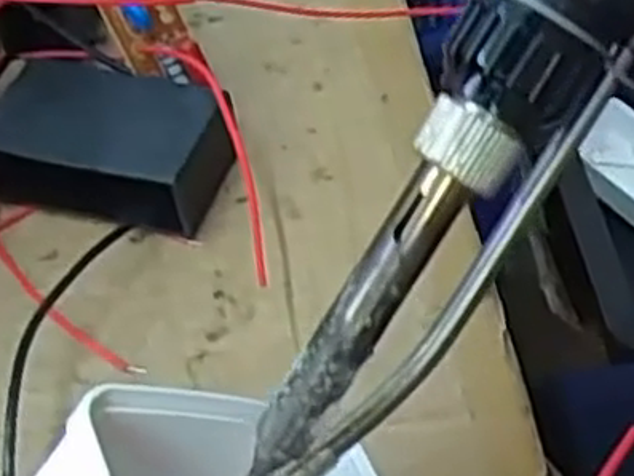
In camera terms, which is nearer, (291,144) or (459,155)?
(459,155)

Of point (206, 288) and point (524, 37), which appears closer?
point (524, 37)

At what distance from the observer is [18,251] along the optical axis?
9.23 inches

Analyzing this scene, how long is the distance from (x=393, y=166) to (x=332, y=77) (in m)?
0.03

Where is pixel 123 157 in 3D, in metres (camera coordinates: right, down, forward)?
(-0.038, -0.016, 0.221)

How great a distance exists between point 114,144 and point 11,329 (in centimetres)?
4.2

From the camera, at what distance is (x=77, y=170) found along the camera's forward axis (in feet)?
0.73

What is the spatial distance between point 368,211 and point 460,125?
98 mm

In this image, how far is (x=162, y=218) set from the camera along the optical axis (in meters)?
0.23

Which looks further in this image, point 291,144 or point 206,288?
point 291,144

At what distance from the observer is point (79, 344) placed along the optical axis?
0.709 ft

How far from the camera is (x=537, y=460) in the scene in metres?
0.19

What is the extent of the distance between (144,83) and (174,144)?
2.1cm

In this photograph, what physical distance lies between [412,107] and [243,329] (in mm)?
69

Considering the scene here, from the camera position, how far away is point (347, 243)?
227 mm

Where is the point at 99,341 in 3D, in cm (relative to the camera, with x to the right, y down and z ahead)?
(-4.2, 2.0, 21.6)

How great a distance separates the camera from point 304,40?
0.26m

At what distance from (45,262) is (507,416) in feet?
0.33

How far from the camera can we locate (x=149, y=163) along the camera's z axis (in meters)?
0.22

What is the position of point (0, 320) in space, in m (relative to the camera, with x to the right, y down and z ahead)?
(-0.063, 0.016, 0.222)

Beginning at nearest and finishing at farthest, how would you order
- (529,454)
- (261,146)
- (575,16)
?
1. (575,16)
2. (529,454)
3. (261,146)

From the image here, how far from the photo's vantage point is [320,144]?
0.24m

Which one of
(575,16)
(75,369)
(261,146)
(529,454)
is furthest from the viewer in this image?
(261,146)
